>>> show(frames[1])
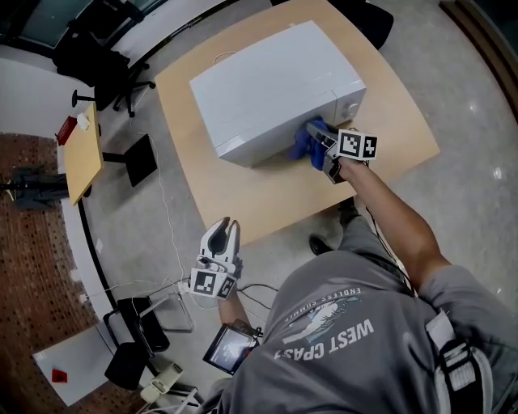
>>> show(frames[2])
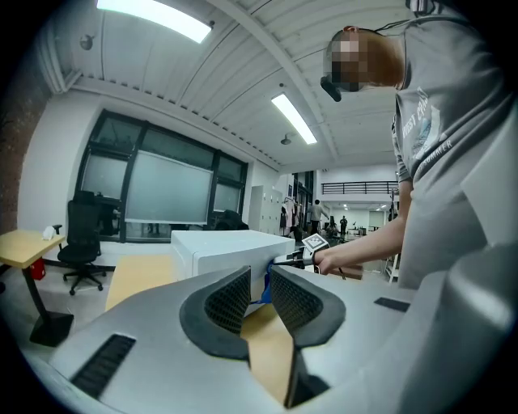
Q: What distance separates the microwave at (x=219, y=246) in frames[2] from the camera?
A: 0.33 meters
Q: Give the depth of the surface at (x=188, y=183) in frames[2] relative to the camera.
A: 2.43 meters
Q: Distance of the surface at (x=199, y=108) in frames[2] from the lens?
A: 1.77 meters
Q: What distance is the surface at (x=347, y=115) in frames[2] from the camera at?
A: 1.57 meters
